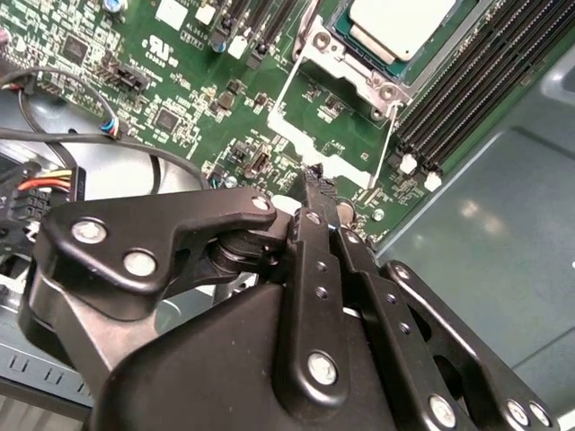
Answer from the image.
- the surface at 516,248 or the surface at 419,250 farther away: The surface at 419,250.
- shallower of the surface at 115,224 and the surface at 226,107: The surface at 115,224.
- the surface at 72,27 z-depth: 7.3 in.
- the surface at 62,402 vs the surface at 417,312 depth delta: 4.0 in.
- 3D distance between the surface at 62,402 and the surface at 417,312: 8.5 in.
